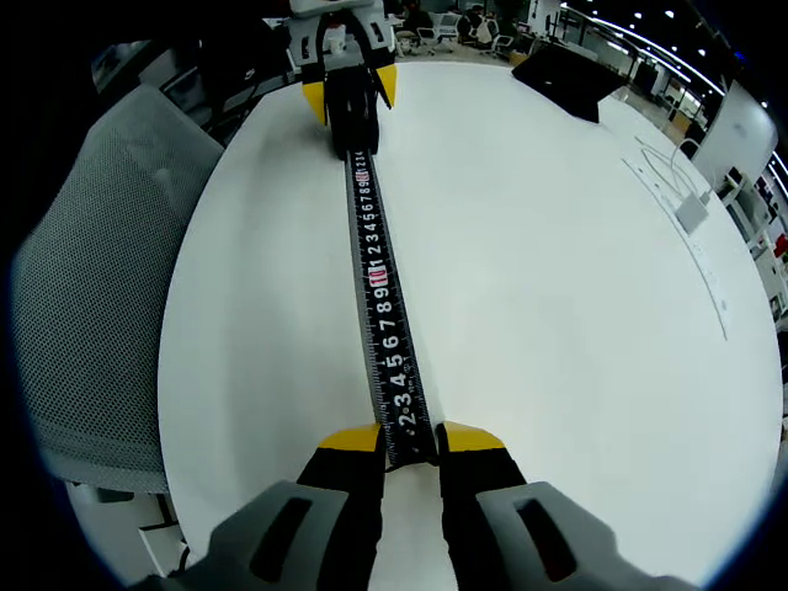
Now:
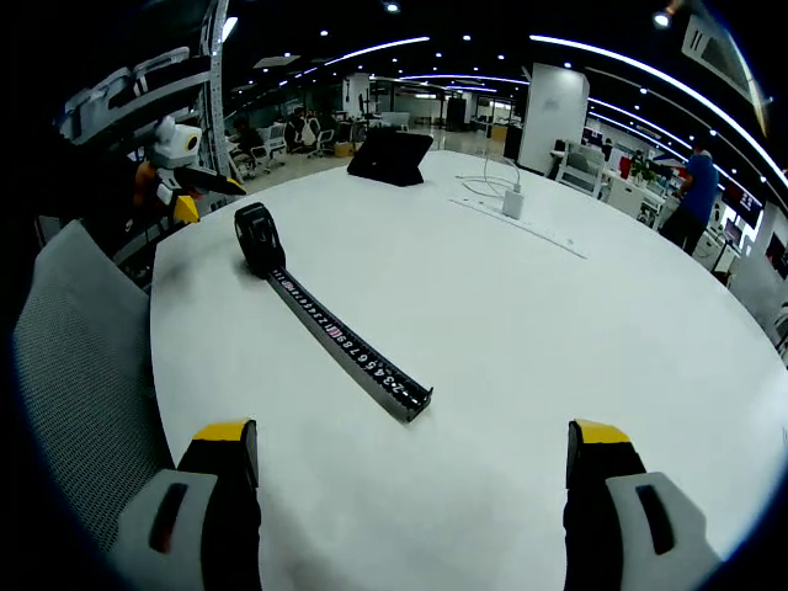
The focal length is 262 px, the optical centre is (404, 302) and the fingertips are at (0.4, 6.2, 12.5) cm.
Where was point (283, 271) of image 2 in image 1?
[368, 156]
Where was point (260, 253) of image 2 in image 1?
[344, 125]
